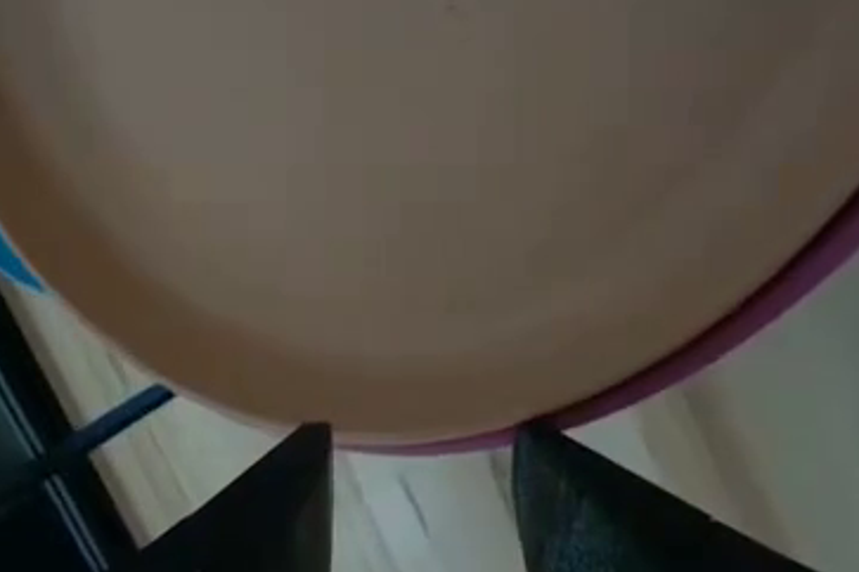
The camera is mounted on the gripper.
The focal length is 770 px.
- vertical offset of the tan plate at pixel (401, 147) from the tool axis in the gripper's frame?
- Up by 38 mm
- how far ahead of the gripper tips is the tan plate along its axis
- Roughly 54 mm
- The tan plate, left or right of the fingertips, and how much?
- Left by 4 mm
